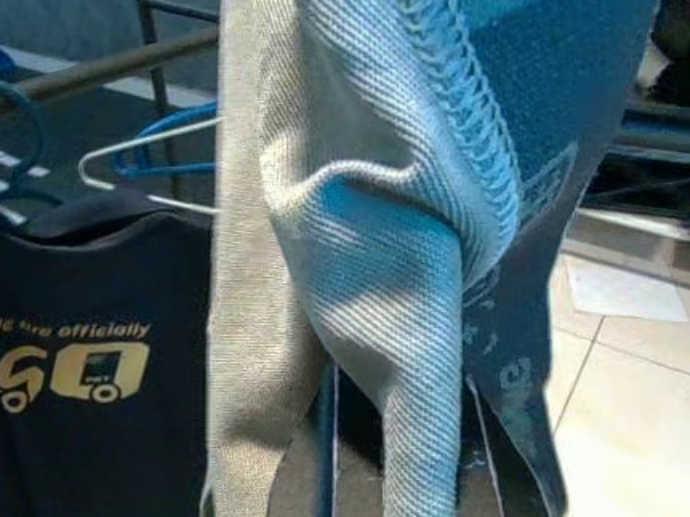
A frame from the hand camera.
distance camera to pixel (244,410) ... 4.4 inches
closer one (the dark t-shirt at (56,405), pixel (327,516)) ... Pixel (327,516)
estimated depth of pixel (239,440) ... 4.4 inches
